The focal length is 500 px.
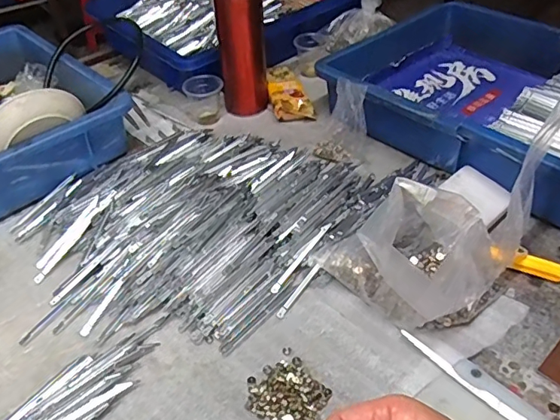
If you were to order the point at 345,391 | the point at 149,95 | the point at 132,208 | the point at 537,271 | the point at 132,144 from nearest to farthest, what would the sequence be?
the point at 345,391 < the point at 537,271 < the point at 132,208 < the point at 132,144 < the point at 149,95

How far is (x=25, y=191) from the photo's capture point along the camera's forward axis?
52.8 cm

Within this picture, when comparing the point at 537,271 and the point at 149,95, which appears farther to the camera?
the point at 149,95

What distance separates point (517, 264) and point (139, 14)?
24.93 inches

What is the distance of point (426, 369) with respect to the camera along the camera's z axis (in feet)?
1.228

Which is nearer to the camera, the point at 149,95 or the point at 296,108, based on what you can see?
the point at 296,108

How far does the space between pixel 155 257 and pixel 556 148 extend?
0.409 m

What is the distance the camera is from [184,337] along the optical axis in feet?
1.365

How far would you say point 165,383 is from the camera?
15.18 inches

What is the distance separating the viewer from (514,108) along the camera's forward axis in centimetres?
54.7

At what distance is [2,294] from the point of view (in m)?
0.456

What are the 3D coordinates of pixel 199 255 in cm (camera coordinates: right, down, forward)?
(-7.0, 4.0, 43.8)

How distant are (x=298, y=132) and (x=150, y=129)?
19.2 centimetres

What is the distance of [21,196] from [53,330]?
0.175 metres

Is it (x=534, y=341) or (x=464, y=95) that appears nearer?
(x=534, y=341)

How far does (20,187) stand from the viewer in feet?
1.719

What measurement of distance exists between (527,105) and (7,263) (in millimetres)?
562

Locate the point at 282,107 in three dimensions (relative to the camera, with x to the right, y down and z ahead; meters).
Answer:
(0.003, -0.131, 0.637)

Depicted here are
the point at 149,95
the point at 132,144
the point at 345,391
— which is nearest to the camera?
the point at 345,391

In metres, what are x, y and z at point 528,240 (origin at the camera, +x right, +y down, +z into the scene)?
(0.238, 0.029, 0.480)

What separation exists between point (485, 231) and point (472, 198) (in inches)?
2.40

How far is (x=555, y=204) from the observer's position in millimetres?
457

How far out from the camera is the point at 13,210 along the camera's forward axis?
1.746 ft
